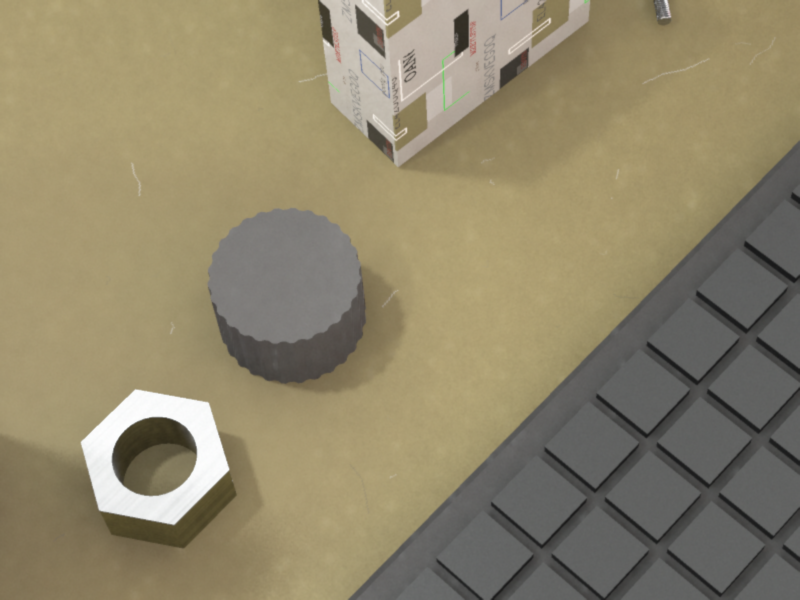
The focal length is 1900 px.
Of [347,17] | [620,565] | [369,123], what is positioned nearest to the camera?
[620,565]

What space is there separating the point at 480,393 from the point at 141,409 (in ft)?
0.28

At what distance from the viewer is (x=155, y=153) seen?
515 mm

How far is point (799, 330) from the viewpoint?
465mm

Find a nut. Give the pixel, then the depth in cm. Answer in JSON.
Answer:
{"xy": [141, 433], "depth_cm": 46.7}

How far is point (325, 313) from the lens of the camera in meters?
0.47

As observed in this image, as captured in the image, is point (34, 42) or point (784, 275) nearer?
point (784, 275)

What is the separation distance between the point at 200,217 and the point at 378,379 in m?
0.07

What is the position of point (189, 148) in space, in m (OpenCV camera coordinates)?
(-0.057, -0.041, 0.516)

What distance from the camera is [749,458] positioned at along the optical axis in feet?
1.49

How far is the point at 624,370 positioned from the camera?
46.2 cm

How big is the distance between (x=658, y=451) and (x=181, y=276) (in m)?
0.13

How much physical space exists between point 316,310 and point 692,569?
0.11 metres

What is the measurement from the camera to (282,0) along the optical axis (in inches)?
21.15

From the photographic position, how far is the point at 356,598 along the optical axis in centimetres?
44.1

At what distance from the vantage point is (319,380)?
0.48 metres

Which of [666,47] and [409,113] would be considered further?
[666,47]

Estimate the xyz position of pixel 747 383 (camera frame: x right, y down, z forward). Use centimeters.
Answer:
(8.4, 2.0, 45.9)
